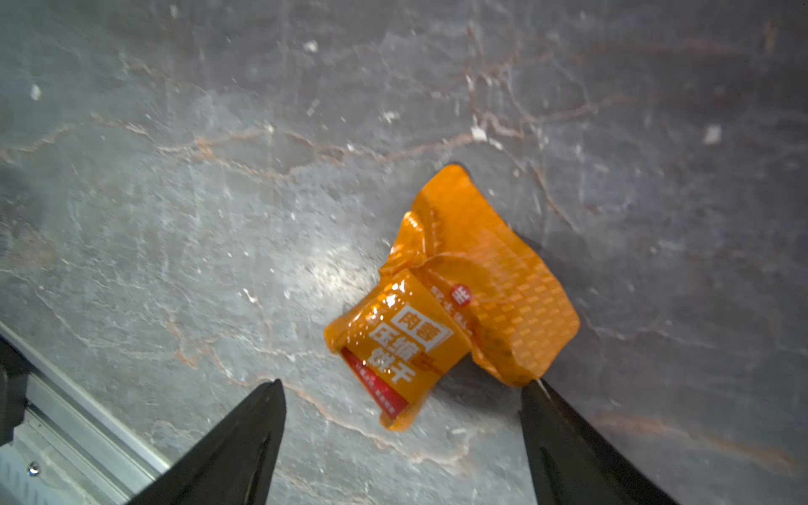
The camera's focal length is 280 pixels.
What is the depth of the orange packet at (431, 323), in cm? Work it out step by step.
Real size ≈ 7.0 cm
Edges: (362, 382), (525, 244)
Apparent size = √((525 − 362)² + (382 − 244)²) = 214 px
Distance from the camera = focal length × real size / apparent size = 280 × 7.0 / 214 = 9.2 cm
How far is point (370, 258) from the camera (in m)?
0.11
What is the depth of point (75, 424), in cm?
18.5
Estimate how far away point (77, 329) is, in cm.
17.2
